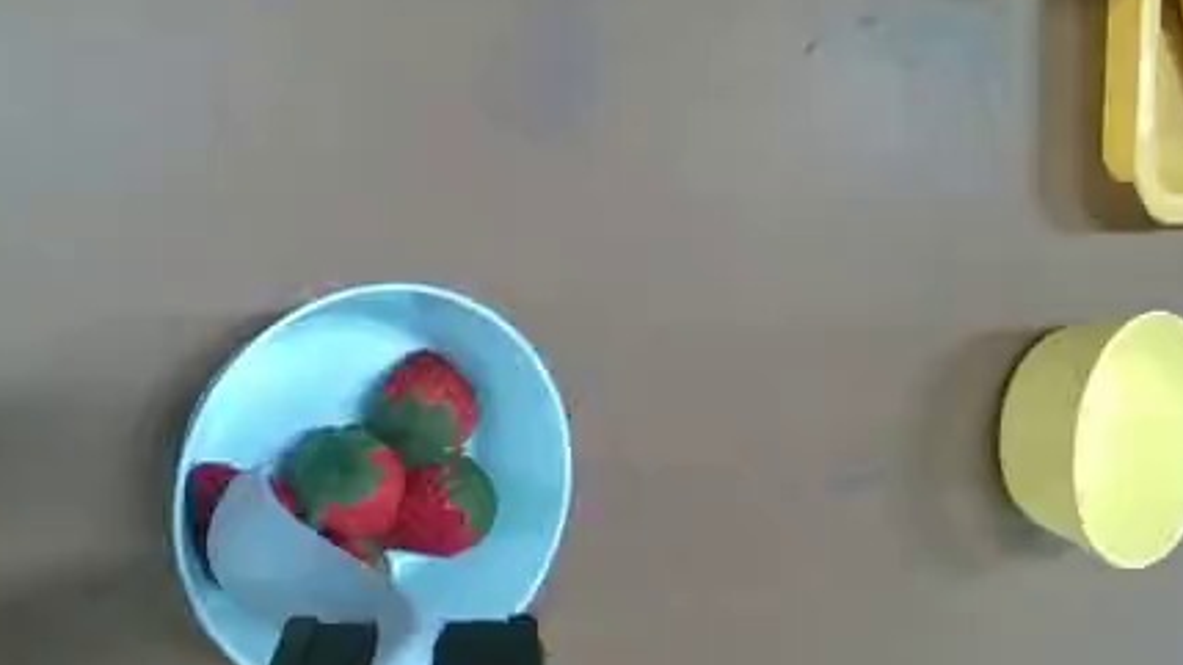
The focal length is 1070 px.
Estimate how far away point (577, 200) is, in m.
0.376
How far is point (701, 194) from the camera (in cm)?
40.4
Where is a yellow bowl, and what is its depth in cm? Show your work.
Location: (1074, 415)
Edges: (1108, 324), (1108, 561)
Span in the image = 561 - 324 = 237 px
Real span ~ 10.7 cm
Distance from the camera = focal length * real span / span in the image = 1070 * 10.7 / 237 = 48.3 cm
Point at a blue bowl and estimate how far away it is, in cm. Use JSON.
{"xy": [310, 373], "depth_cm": 32.1}
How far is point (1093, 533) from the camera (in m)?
0.467
